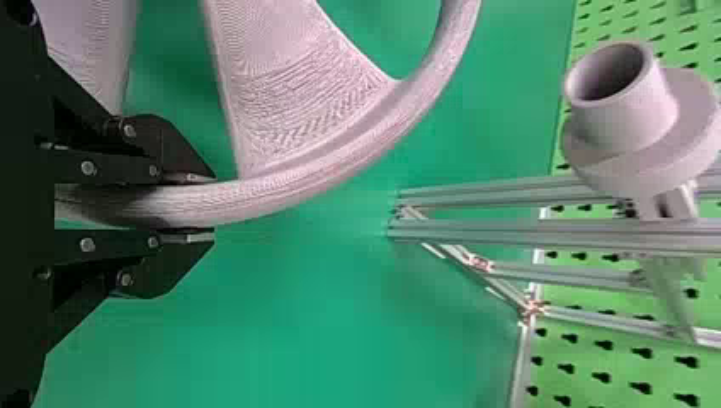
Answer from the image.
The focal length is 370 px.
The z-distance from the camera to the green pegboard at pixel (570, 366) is 60.3 centimeters.
